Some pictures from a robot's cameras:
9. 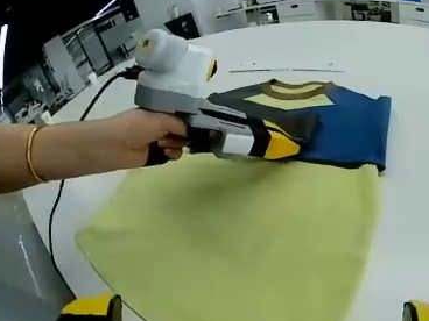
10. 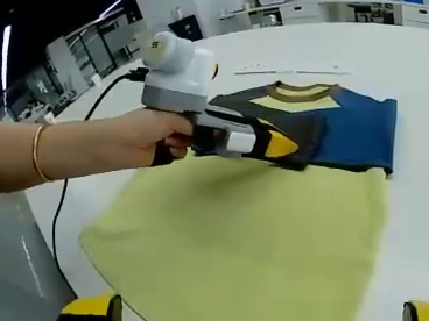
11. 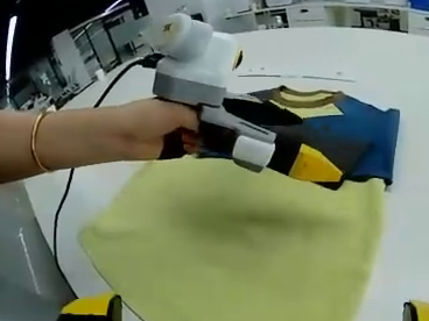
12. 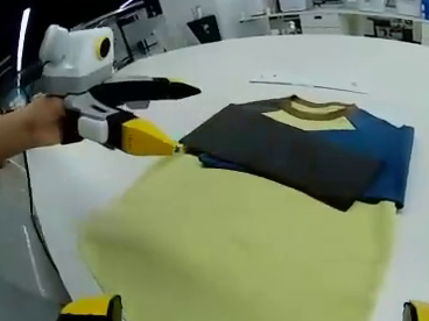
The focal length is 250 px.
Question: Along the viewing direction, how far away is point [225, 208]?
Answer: 0.280 metres.

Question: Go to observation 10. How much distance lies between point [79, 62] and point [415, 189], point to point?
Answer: 6.856 metres.

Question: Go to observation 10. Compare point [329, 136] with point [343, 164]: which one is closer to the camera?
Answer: Point [343, 164].

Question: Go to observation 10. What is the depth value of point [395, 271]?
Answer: 0.141 metres.

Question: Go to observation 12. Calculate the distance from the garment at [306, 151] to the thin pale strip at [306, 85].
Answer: 0.251 metres.

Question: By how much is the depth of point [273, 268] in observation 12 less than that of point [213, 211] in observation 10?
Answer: 0.070 metres.

